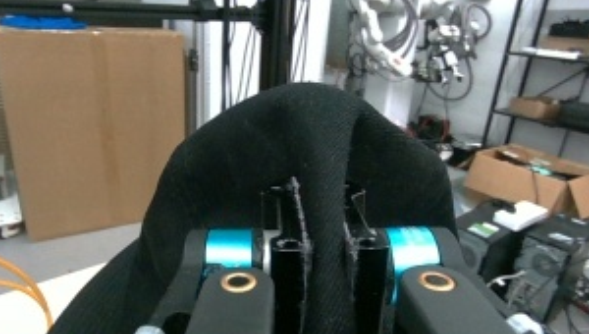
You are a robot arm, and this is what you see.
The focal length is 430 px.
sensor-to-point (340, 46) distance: 3.20 m
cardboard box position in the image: (85, 122)
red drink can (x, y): Not in this picture
